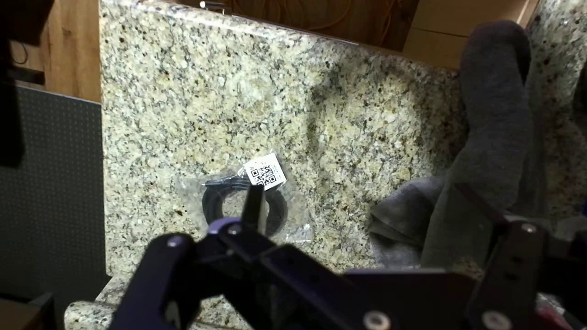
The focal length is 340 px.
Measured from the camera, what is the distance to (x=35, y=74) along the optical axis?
1.38m

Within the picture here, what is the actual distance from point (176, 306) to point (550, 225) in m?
0.57

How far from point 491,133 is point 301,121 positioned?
24.8 centimetres

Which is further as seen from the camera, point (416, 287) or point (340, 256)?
point (340, 256)

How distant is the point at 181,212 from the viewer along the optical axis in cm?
57.4

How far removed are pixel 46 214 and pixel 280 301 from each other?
2.01 metres

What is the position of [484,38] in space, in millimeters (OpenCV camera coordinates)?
(242, -163, 430)

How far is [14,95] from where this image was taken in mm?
1421

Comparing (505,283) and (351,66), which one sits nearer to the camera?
(505,283)

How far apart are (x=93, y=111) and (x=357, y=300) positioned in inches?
63.95

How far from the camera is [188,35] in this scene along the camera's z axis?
1.494 feet

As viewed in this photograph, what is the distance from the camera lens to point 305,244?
58.6 cm

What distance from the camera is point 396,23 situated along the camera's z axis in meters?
1.21

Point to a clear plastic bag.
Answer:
(298, 217)

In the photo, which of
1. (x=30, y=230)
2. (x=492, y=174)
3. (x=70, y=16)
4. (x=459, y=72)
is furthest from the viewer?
(x=30, y=230)

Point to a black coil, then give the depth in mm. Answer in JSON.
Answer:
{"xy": [212, 205], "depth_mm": 542}

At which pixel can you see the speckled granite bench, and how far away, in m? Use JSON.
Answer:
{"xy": [174, 115], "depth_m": 0.503}

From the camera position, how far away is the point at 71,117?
144.1 cm

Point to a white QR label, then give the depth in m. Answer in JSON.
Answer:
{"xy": [270, 170], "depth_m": 0.510}

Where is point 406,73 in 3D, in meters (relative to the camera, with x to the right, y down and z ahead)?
(0.151, -0.126, 0.459)

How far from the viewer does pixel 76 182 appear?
5.178 ft
